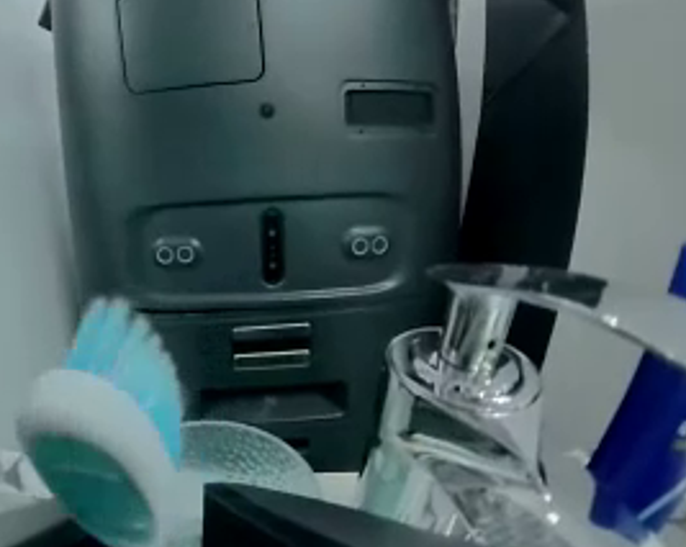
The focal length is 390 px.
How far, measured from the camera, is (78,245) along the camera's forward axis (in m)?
0.449

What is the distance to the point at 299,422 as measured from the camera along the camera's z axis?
21.83 inches

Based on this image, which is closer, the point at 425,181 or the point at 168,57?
the point at 168,57

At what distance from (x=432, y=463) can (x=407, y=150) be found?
0.430m

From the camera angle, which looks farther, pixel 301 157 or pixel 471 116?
pixel 471 116

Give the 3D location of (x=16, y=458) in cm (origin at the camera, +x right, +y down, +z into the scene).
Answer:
(-17.6, 11.0, 15.2)

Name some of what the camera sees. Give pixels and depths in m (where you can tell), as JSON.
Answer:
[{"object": "blue bottle", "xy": [661, 437]}, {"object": "clear glass pump dispenser", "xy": [471, 407]}, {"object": "cup", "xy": [247, 455], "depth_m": 0.141}, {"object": "tall black appliance", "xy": [247, 91], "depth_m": 0.401}, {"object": "teal toothbrush", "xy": [106, 422]}]

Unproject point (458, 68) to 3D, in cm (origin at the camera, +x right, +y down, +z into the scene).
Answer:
(25.0, -39.8, 77.9)

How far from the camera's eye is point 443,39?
0.479 m

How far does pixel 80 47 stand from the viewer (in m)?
0.350

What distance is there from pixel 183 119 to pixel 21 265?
395mm

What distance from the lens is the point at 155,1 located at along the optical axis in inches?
13.56

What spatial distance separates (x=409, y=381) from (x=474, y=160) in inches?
29.60

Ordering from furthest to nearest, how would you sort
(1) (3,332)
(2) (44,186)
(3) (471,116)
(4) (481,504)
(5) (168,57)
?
(3) (471,116), (2) (44,186), (1) (3,332), (5) (168,57), (4) (481,504)

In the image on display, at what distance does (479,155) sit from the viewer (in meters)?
0.765

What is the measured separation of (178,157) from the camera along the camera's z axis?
403 mm

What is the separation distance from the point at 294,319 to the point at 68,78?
0.423 metres

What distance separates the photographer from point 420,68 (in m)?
0.463
